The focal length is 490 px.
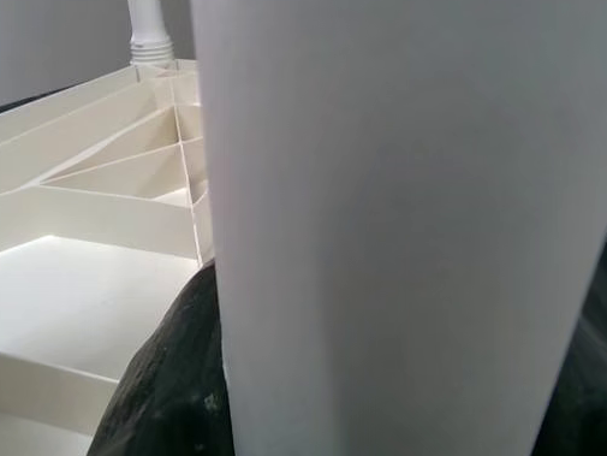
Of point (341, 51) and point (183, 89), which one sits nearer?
point (341, 51)

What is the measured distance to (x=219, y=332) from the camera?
0.065 m

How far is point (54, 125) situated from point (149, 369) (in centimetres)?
36.6

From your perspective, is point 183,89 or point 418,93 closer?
point 418,93

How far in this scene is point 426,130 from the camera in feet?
0.159

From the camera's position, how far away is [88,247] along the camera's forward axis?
11.20 inches

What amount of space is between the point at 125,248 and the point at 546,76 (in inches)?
10.56

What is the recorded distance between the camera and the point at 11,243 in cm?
28.3

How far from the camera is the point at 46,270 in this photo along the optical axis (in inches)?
10.40

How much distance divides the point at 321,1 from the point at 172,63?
47.5 cm

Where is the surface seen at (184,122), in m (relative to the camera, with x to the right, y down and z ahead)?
(-0.104, -0.093, 0.423)

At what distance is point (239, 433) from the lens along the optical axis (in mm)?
61

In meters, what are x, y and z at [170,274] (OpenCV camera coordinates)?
(-0.071, 0.025, 0.260)

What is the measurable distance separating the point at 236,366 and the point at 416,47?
0.135 feet

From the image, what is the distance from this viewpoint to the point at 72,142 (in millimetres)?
378

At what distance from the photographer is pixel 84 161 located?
36.2 centimetres

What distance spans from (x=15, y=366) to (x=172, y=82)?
0.345 meters

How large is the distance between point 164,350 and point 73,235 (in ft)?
0.843

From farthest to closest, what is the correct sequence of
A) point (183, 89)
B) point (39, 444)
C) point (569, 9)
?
point (183, 89)
point (39, 444)
point (569, 9)

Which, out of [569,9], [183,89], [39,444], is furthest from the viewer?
[183,89]

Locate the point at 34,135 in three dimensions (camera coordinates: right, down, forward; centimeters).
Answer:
(-19.8, -6.8, 35.5)

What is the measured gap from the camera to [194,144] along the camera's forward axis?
1.245 feet
